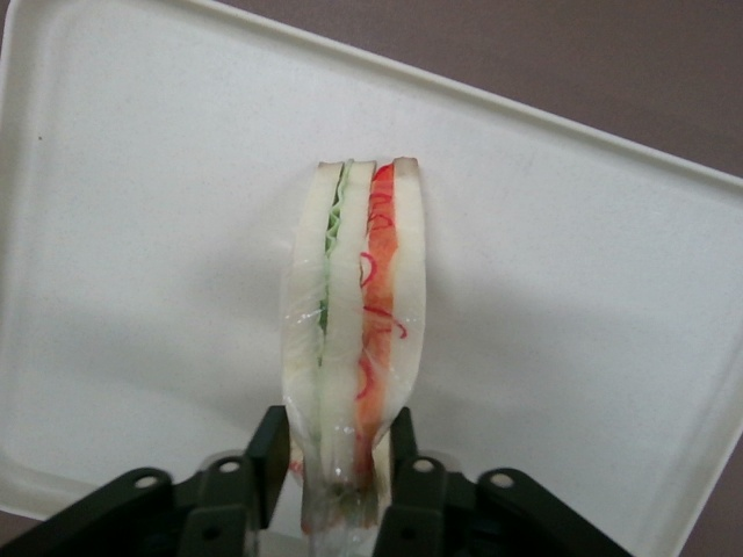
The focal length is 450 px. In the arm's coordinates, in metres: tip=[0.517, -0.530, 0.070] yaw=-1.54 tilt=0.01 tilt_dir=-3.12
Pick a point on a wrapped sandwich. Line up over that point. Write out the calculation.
Wrapped sandwich: pixel (354, 371)
Where the gripper would land: (341, 428)
Error right in the image ≈ 0.006 m
Error up in the image ≈ 0.027 m
Image right, in the arm's axes = (cos(yaw), sin(yaw)) = (cos(-1.54), sin(-1.54)) = (0.031, -1.000)
Image up, in the arm's axes = (-sin(yaw), cos(yaw)) = (1.000, 0.031)
Move = error right * image right + error up * image up = 0.006 * (0.031, -1.000) + 0.027 * (1.000, 0.031) = (0.027, -0.005) m
Goal = tip + move = (0.517, -0.530) + (0.027, -0.005) = (0.544, -0.535) m
Distance to move = sqrt(0.027^2 + (-0.005)^2) = 0.027 m
Lined up before the move (within 0.02 m)? 0.027 >= 0.02, so no
